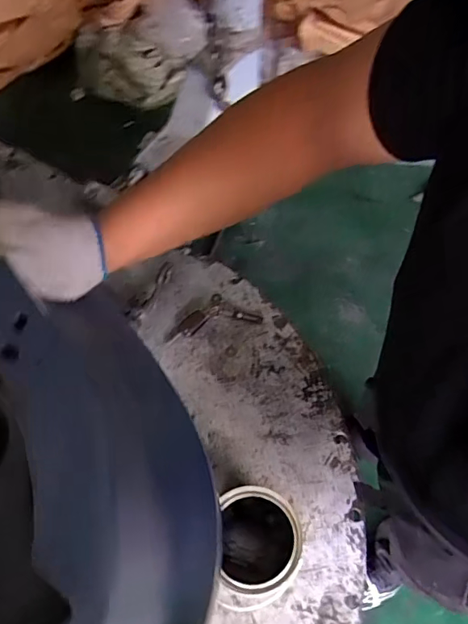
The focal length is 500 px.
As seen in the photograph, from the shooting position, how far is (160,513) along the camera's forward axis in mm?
422

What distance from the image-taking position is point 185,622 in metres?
0.365

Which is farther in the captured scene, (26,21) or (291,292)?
(26,21)

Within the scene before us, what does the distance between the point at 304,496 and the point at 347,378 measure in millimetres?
674

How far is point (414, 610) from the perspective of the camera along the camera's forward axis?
4.034ft

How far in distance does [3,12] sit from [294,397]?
220.3 centimetres

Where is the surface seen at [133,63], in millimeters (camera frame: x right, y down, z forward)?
(-418, -1037, 2146)

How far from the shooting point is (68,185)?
137.1 cm

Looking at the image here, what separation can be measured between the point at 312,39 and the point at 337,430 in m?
1.848

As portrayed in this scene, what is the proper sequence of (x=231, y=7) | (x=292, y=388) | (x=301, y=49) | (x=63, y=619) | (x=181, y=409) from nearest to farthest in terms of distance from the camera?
1. (x=63, y=619)
2. (x=181, y=409)
3. (x=292, y=388)
4. (x=231, y=7)
5. (x=301, y=49)

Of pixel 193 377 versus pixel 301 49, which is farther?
pixel 301 49

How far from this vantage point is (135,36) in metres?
2.193

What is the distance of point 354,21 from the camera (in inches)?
85.35

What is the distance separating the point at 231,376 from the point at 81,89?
1706 millimetres

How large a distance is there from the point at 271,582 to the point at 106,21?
7.477 ft

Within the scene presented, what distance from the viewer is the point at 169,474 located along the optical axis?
0.446 metres

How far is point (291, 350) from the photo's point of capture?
1082mm

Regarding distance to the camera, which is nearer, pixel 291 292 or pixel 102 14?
pixel 291 292

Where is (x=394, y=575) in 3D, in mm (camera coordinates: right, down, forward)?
(404, 665, 1222)

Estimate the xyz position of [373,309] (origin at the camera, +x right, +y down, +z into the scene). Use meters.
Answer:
(0.461, -0.008, 1.636)

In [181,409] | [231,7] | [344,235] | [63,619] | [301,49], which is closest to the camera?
[63,619]

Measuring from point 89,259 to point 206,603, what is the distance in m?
0.294

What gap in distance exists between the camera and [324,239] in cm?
175.3
